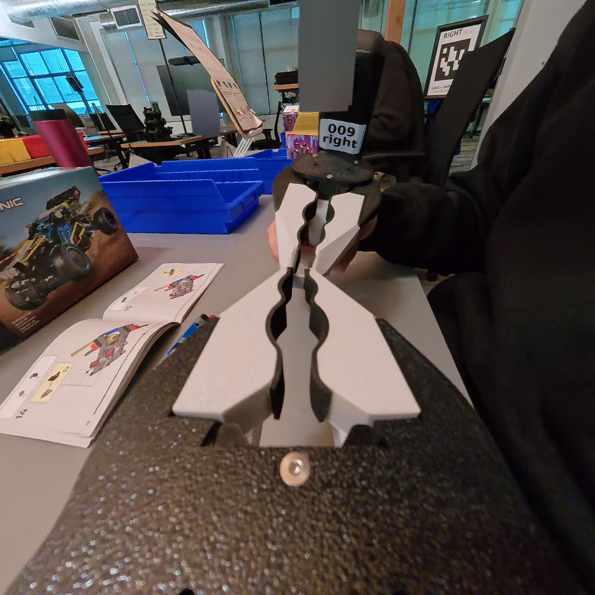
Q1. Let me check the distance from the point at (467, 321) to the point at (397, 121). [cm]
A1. About 98.3 centimetres.

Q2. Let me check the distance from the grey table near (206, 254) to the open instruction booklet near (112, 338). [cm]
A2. About 21.4 centimetres.

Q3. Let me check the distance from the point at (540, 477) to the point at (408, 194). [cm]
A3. About 28.3 centimetres.

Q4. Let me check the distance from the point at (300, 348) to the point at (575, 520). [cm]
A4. About 19.7 centimetres.

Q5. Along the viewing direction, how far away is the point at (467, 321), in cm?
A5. About 23.1 centimetres.

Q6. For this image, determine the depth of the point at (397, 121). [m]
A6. About 0.920 metres.

